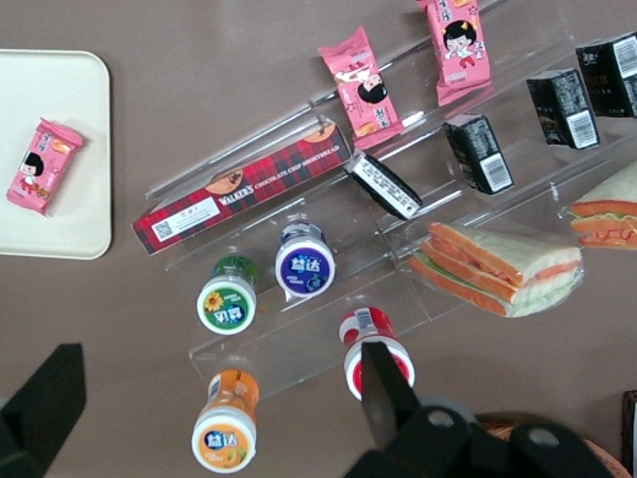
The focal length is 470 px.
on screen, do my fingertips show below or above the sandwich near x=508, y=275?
Below
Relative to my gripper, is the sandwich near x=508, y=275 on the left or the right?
Right
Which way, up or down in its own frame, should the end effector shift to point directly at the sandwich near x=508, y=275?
Down
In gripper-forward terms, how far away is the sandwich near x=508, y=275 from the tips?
184 mm
